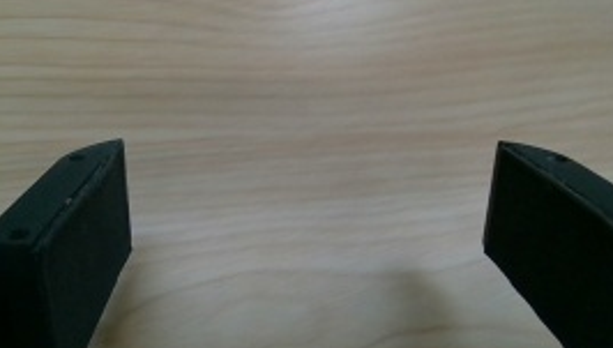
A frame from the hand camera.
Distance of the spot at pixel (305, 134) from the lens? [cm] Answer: It's 13.5 centimetres away.
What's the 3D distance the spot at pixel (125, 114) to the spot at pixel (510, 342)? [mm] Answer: Close to 108 millimetres.
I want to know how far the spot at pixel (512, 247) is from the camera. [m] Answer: Roughly 0.095 metres.
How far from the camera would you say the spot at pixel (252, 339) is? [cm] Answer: Around 10.8 centimetres.
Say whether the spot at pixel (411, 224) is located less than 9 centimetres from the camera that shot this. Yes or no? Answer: No
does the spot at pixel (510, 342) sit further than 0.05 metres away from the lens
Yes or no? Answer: Yes
